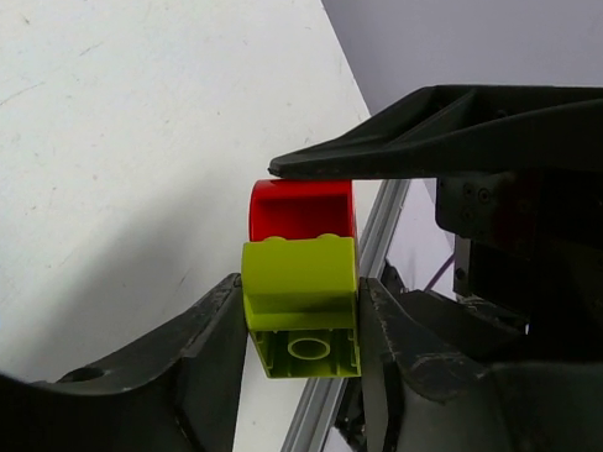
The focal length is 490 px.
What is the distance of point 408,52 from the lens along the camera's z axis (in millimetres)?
575

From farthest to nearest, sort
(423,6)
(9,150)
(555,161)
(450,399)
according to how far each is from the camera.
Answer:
(423,6)
(9,150)
(555,161)
(450,399)

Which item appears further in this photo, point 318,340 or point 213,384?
point 318,340

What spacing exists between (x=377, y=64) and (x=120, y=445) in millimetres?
598

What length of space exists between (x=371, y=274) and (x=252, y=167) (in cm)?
21.0

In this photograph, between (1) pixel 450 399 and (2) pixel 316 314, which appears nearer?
(1) pixel 450 399

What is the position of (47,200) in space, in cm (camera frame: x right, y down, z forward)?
(-12.2, -1.2, 23.8)

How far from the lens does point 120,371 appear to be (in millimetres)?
76

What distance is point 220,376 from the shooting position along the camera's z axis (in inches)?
4.25

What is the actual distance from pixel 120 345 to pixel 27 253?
0.068 m

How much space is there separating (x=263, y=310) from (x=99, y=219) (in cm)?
15.5

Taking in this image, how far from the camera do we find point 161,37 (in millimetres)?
313

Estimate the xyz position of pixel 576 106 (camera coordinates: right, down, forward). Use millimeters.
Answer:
(74, -32, 128)

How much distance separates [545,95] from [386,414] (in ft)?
0.383

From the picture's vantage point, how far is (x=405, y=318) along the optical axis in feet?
0.344

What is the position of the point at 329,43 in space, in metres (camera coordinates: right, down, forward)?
(0.030, -0.190, 0.508)

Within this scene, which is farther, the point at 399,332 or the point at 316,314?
the point at 316,314

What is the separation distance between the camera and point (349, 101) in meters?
0.533

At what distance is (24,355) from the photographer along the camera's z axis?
0.220 m

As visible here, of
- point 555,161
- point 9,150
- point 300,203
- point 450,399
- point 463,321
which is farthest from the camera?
point 9,150

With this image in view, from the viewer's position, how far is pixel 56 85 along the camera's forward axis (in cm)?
24.9

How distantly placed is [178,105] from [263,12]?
0.482ft

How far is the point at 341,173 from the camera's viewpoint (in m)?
0.153
